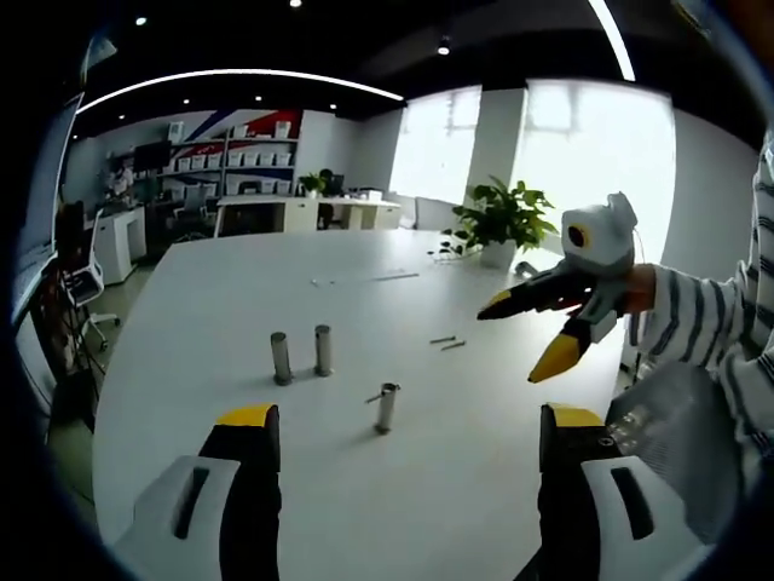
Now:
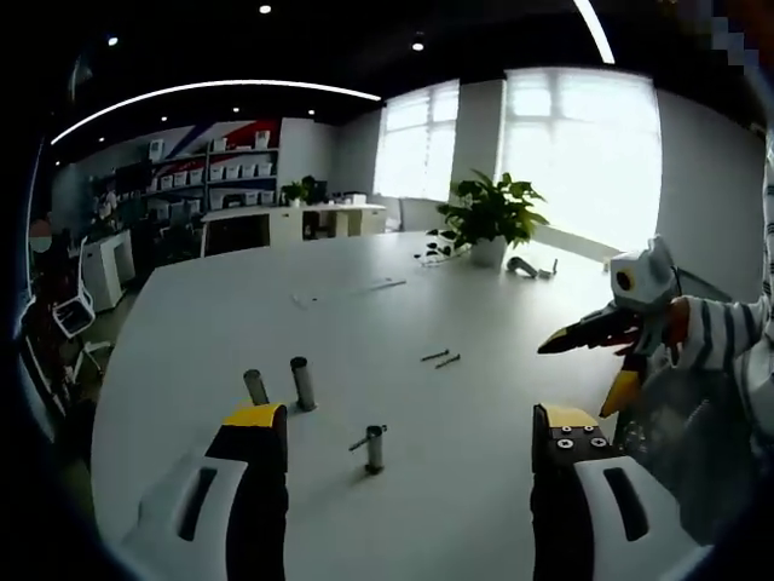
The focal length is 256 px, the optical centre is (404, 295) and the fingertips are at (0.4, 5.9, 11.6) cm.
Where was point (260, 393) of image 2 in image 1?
[283, 357]
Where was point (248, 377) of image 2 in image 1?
[274, 339]
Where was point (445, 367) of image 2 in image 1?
[451, 350]
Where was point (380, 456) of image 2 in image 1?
[392, 414]
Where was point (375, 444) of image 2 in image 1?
[388, 401]
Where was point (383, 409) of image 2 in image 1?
[395, 379]
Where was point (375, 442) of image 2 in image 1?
[389, 399]
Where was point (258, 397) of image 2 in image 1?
[281, 358]
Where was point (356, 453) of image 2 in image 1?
[371, 406]
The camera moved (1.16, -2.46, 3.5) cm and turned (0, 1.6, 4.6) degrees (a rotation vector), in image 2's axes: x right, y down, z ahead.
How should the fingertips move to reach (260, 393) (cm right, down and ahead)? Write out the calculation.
Same point in image 1: (283, 357)
Lens distortion: too large to triangulate
Estimated depth: about 21.9 cm
Right of the camera: about -14.8 cm
Down from the camera: about 10.2 cm
From the fingertips = (right, down, depth) - fingertips = (-14.8, 10.2, 21.9) - (0.4, 5.9, 11.6) = (-15.2, 4.3, 10.3) cm
Between the fingers? no
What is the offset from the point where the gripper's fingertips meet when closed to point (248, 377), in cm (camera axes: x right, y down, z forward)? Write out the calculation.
Same point in image 1: (274, 339)
Lens distortion: too large to triangulate
Estimated depth: about 21.3 cm
Right of the camera: about -15.7 cm
Down from the camera: about 8.2 cm
From the fingertips = (right, down, depth) - fingertips = (-15.7, 8.2, 21.3) - (0.4, 5.9, 11.6) = (-16.1, 2.3, 9.7) cm
Between the fingers? no
